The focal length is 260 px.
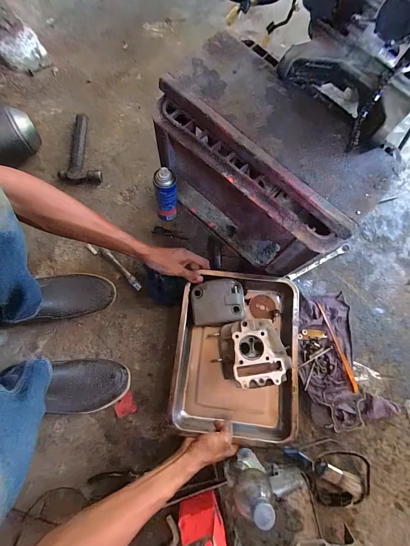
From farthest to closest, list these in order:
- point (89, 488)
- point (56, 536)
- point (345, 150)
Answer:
point (89, 488) → point (345, 150) → point (56, 536)

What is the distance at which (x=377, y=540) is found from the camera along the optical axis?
56.6cm

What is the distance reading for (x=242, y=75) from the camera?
18.33 inches

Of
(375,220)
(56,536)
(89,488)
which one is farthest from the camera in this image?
(375,220)

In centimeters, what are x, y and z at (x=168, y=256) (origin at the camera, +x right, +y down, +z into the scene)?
(-8.0, -3.7, 57.4)

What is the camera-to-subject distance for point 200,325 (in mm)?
584

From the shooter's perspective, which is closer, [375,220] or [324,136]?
[324,136]

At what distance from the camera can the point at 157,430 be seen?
60.1 cm

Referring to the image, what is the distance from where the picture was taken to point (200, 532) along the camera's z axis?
48.2 cm

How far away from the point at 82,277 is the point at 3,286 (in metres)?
0.30

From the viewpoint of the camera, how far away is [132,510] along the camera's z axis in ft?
1.28

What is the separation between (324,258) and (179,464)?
57.6cm

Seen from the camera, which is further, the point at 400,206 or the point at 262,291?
the point at 400,206

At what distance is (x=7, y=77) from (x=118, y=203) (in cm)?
48.4

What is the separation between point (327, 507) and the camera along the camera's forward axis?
59.5 cm

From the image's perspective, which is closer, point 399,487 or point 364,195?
point 364,195

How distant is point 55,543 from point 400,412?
0.72 meters

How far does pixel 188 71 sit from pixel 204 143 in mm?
132

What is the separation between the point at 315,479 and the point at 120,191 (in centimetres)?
85.7

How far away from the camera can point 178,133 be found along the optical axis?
0.46 meters

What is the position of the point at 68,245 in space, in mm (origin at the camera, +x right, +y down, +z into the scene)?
(-354, -72, 674)

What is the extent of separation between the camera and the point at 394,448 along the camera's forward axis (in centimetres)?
60.7

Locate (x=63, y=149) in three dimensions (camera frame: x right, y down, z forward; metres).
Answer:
(-0.391, -0.343, 0.723)
